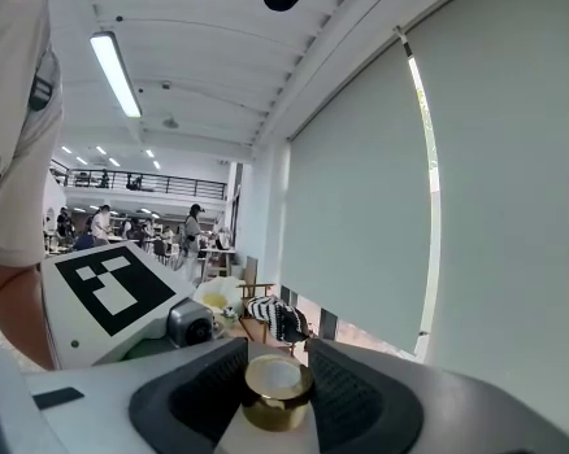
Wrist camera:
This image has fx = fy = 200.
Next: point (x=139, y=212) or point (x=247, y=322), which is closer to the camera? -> point (x=247, y=322)
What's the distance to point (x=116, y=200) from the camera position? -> 4.36 meters
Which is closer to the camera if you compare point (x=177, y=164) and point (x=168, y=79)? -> point (x=168, y=79)
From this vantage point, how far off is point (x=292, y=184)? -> 2.41 meters
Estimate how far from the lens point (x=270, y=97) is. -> 2.32 meters
